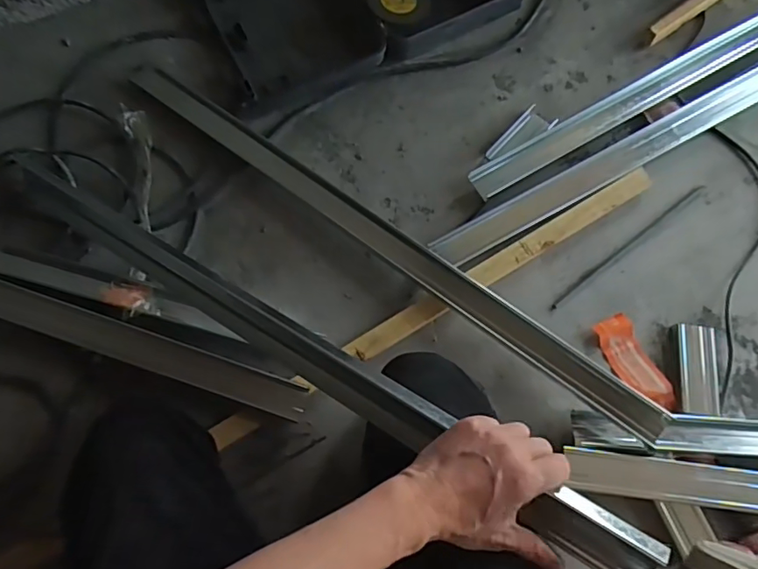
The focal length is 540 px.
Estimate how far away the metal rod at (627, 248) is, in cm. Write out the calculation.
Edges: (550, 307), (703, 187)
True size ≈ 28.9 cm
Apparent size = sqrt((703 - 550)^2 + (307 - 187)^2) = 194 px
Depth = focal length * true size / apparent size = 540 * 28.9 / 194 = 80.4 cm
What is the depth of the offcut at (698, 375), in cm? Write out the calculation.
Edges: (696, 325), (701, 415)
True size ≈ 12.3 cm
Apparent size = sqrt((701 - 696)^2 + (415 - 325)^2) = 90 px
Depth = focal length * true size / apparent size = 540 * 12.3 / 90 = 73.8 cm
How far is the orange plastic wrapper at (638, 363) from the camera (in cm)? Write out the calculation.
Edges: (611, 316), (672, 411)
True size ≈ 15.5 cm
Apparent size = sqrt((672 - 611)^2 + (411 - 316)^2) = 113 px
Depth = focal length * true size / apparent size = 540 * 15.5 / 113 = 74.1 cm
